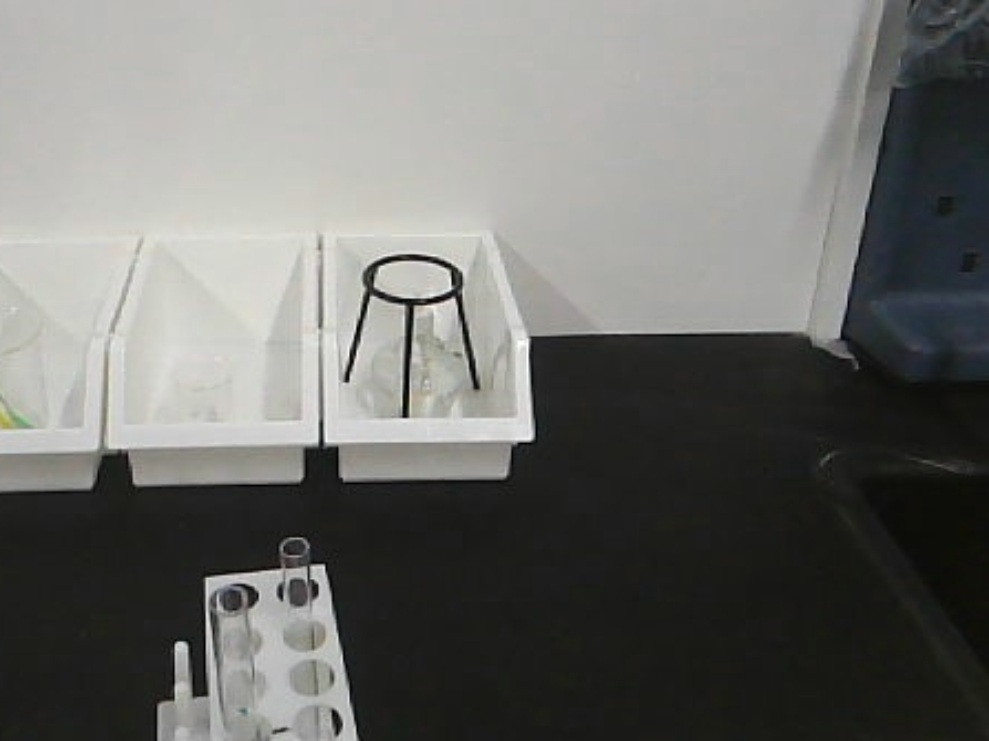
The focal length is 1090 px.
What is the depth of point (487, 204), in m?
0.973
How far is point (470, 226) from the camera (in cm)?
97.9
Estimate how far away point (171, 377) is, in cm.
96.6
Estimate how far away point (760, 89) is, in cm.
94.6
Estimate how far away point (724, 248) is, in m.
1.006
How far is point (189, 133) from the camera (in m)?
0.939
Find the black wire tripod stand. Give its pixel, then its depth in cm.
(454, 293), 98.7 cm
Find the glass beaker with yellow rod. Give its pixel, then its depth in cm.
(1, 355), 98.1 cm
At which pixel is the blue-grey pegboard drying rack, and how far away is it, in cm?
(950, 286), 99.9 cm
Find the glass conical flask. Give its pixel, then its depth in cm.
(436, 388), 91.6 cm
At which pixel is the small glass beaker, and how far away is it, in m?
(204, 381), 0.946 m
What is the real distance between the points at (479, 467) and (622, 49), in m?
0.371
